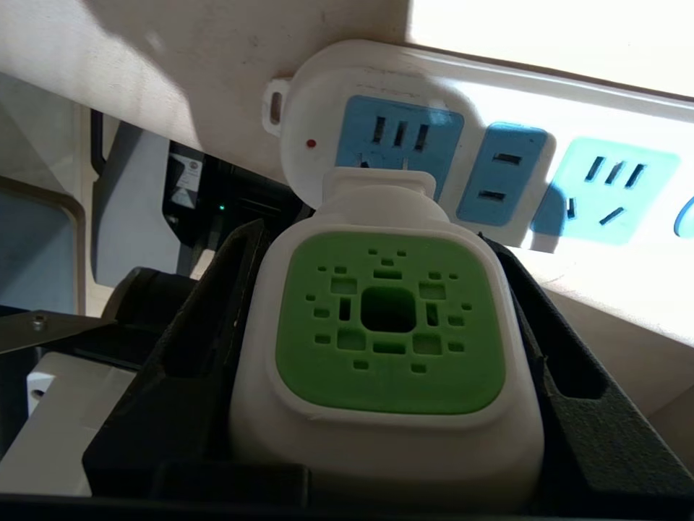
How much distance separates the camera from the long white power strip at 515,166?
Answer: 16.6 cm
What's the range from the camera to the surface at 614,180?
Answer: 16.7 cm
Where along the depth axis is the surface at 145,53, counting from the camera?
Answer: 18.4 cm
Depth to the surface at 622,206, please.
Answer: 17.3 cm
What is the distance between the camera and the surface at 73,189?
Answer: 96.4 cm
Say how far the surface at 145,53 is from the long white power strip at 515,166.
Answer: 14.7 cm
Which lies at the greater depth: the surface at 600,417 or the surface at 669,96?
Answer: the surface at 669,96
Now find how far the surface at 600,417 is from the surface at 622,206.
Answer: 12.4 cm
